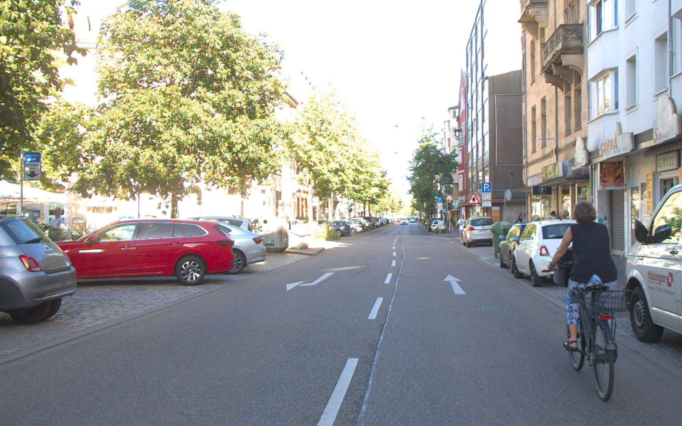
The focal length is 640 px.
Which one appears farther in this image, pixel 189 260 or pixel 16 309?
pixel 189 260

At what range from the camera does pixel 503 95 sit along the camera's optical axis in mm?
59970

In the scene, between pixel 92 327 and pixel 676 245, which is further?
pixel 92 327

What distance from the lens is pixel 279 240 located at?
92.9 ft

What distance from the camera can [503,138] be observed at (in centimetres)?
5996

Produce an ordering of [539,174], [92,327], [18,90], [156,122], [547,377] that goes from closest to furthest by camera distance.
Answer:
[547,377] → [92,327] → [18,90] → [156,122] → [539,174]

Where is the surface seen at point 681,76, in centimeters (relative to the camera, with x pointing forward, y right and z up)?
(1594, 856, 328)

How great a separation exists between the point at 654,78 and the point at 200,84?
51.0ft

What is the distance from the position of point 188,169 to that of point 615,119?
15114mm

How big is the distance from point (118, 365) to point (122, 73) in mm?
20567

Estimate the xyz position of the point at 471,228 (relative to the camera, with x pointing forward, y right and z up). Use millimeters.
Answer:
(35198, 7171, -831)

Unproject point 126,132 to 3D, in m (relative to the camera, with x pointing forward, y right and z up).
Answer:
(22.73, -7.51, 2.69)

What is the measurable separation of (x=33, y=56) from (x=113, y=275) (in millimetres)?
5070

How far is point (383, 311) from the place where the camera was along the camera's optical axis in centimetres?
1095

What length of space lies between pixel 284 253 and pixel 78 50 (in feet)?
62.9

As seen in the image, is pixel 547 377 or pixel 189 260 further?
pixel 189 260

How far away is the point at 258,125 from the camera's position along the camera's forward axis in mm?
24499

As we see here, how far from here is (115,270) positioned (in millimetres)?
14404

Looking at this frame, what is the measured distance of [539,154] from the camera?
36485 mm

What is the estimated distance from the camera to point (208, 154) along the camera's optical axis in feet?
79.2

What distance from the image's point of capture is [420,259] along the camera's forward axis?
84.1 feet

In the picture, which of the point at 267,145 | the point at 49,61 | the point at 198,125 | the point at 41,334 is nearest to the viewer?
the point at 41,334

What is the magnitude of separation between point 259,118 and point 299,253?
6.17m
